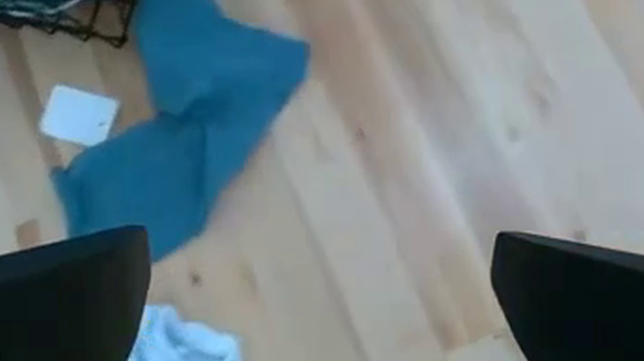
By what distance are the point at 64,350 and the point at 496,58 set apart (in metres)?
0.365

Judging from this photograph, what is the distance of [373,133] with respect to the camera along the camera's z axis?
387 mm

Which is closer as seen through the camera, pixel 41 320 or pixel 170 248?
pixel 41 320

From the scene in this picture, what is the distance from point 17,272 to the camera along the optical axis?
0.067 meters

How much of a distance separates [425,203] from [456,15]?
0.413 ft

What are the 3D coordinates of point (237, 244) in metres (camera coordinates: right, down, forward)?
(-0.053, 0.040, 0.375)

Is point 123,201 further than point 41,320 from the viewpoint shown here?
Yes

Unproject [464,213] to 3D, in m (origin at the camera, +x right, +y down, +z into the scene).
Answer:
(0.085, 0.019, 0.379)

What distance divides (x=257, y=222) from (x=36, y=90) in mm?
176

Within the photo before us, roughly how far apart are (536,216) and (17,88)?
0.346m

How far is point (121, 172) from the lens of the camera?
37.2cm

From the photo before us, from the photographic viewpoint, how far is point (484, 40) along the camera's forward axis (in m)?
0.398

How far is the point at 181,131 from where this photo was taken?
0.379 meters

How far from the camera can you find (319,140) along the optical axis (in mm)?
387

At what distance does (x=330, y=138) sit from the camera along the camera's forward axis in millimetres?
387

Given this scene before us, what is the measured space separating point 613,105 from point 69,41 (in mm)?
356

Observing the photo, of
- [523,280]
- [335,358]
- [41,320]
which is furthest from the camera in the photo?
[335,358]

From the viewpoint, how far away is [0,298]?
0.060 meters

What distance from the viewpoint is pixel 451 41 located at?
0.398 metres

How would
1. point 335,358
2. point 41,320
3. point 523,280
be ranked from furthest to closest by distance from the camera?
1. point 335,358
2. point 523,280
3. point 41,320

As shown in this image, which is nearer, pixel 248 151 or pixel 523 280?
pixel 523 280

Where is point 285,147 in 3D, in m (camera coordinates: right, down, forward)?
(-0.024, -0.021, 0.386)

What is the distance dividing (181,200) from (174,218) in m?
0.012
